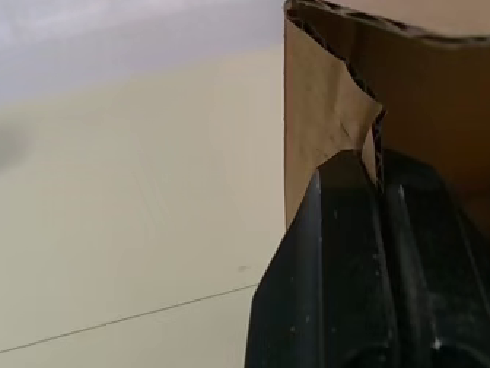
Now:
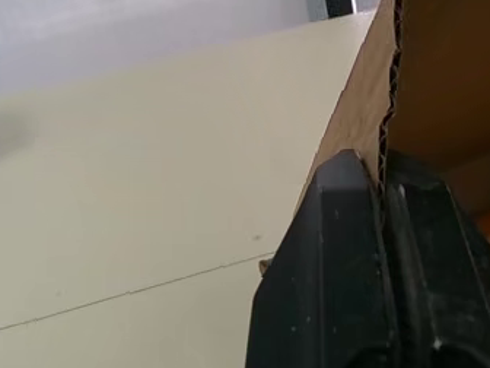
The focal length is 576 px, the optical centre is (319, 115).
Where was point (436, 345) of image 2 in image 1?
on the gripper
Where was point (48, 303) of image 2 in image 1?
[29, 335]
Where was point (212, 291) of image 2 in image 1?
[197, 328]
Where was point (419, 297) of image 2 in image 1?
on the gripper
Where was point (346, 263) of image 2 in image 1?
on the gripper
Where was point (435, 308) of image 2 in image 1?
on the gripper
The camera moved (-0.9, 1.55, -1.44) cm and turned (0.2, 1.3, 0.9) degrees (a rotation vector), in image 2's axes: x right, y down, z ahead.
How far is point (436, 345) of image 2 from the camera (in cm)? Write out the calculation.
Same point in image 1: it moves with the camera, so can't triangulate
Depth by eye ≈ 5.8 cm
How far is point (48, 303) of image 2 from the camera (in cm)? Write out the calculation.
Same point in image 1: (29, 335)
Lens distortion: small
With the camera's turn undone = (29, 335) rotated by (-0.2, -1.3, -0.9) degrees = (16, 345)
Disparity in y = 345 − 303 = 42 px
Pixels from centre = 345 − 115 = 230 px
Depth = (focal length × move down − pixels from centre × move ahead) / disparity = (576 × 1.55 − 230 × (-1.44)) / 42 = (892.8 − (-331.2)) / 42 = 1224 / 42 = 29.1 cm
